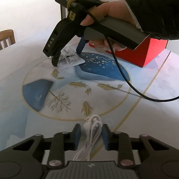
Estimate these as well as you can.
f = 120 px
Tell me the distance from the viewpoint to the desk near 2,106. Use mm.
196mm or so.

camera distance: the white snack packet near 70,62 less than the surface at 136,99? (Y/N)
N

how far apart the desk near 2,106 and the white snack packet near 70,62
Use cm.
Straight line: 19.5cm.

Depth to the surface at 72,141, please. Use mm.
Close to 90mm.

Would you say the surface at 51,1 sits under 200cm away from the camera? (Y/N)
Y

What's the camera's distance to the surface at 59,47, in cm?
Its depth is about 21.9cm.

